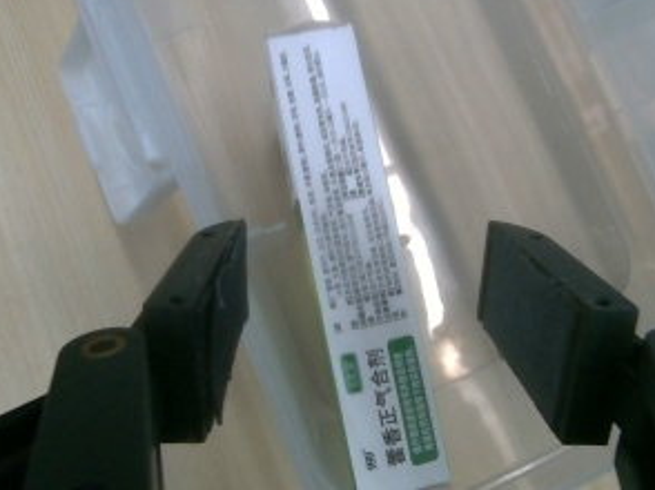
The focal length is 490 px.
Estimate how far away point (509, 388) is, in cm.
24.0
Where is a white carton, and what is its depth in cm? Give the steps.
Position in the image: (326, 114)
Opposite edges: (312, 269), (399, 250)
Apparent size = sqrt((399 - 312)^2 + (269 - 250)^2) = 89 px
True size: about 2.6 cm
Distance = focal length * true size / apparent size = 490 * 2.6 / 89 = 14.3 cm
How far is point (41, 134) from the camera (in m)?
0.24
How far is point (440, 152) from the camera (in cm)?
24.7
